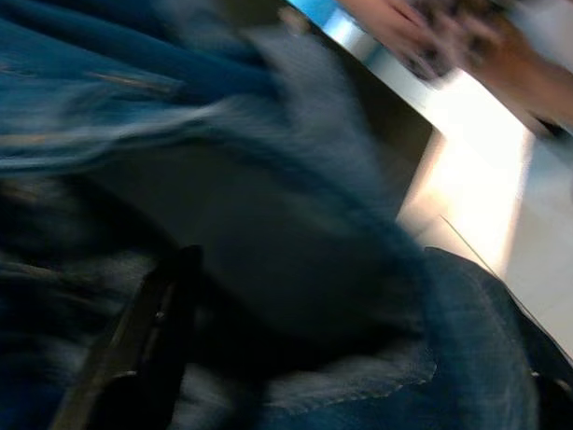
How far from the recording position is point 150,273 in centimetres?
8.5

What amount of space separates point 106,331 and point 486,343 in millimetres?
73

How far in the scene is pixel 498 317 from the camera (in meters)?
0.074

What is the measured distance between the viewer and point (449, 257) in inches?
3.45

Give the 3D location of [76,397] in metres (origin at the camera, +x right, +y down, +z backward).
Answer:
(-0.035, 0.030, -0.063)

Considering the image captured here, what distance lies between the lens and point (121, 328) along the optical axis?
0.237 feet

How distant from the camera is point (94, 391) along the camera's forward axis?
7.0 centimetres

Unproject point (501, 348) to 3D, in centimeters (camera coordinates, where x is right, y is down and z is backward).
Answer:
(4.0, 2.5, -7.0)

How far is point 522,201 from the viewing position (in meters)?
0.968

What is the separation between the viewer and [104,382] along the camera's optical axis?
0.073m

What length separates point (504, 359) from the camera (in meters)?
0.069

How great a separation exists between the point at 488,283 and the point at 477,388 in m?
0.022

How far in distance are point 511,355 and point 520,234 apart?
1043 millimetres

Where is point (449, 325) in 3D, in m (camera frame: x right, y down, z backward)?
(0.033, 0.023, -0.078)

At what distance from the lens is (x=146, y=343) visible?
7.5 centimetres
